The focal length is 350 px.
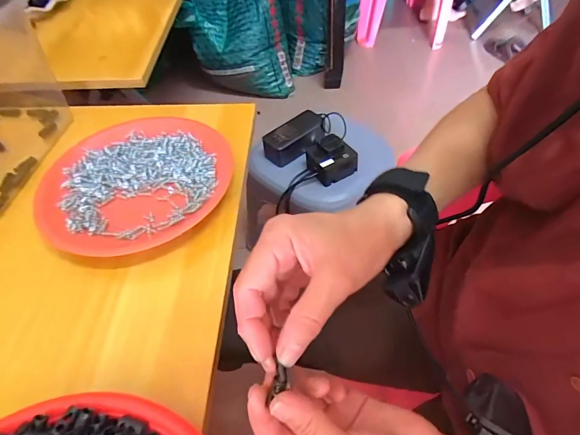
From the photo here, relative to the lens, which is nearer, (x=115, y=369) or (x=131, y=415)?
(x=131, y=415)

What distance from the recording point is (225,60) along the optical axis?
1.248 m

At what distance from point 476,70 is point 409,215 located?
1.783m

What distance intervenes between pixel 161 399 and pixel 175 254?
0.422ft

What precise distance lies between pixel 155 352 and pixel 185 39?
1184mm

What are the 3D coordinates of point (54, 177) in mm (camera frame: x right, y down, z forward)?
(-253, -44, 411)

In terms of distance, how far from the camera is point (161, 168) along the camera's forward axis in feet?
1.362

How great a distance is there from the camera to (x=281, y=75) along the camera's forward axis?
1.320 meters

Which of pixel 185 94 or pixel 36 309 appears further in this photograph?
pixel 185 94

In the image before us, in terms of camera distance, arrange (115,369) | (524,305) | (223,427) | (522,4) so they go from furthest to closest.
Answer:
(522,4) → (223,427) → (115,369) → (524,305)

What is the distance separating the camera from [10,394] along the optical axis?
321 mm

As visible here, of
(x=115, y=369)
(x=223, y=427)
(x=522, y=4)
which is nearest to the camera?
(x=115, y=369)

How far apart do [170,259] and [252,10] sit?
1.141m

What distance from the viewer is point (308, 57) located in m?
1.417

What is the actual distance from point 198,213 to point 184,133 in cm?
12.2

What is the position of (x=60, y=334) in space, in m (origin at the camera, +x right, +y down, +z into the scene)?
(-0.206, 0.106, 0.342)

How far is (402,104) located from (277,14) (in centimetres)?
80.4

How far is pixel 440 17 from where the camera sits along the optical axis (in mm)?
1462

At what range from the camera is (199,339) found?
0.318m

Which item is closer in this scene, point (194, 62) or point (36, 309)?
point (36, 309)

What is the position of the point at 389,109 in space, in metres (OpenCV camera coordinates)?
(0.512, -0.556, 1.759)

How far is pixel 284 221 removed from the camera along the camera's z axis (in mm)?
229

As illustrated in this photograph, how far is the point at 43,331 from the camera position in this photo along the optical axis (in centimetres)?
34.5
